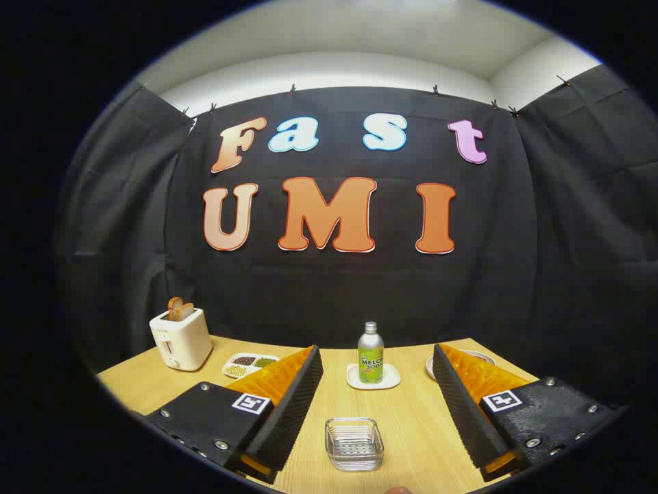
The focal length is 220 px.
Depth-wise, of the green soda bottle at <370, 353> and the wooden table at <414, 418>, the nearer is the wooden table.
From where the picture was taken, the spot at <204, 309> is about 93.3cm away.
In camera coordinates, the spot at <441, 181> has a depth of 78.9cm.
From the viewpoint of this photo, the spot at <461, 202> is 77.3cm away.
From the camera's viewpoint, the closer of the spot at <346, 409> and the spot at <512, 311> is the spot at <346, 409>.
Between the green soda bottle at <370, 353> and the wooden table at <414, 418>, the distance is 20.2cm.
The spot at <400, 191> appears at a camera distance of 81.0cm.
